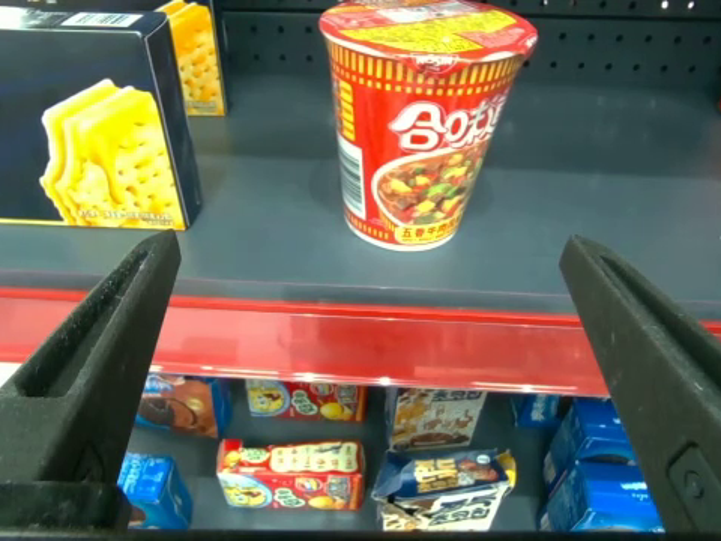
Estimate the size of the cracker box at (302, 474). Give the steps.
Real span ≈ 14.8 cm
Edges: (218, 474), (362, 475)
Span in the image = √((362 − 218)² + (475 − 474)²) = 144 px
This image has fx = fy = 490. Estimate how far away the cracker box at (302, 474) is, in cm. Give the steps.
Distance from the camera = focal length × real span / span in the image = 490 × 14.8 / 144 = 50.4 cm
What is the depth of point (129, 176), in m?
0.24
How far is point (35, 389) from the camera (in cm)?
8.0
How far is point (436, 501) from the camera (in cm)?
41.8
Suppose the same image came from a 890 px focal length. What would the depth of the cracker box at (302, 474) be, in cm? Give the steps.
Distance from the camera = focal length × real span / span in the image = 890 × 14.8 / 144 = 91.5 cm
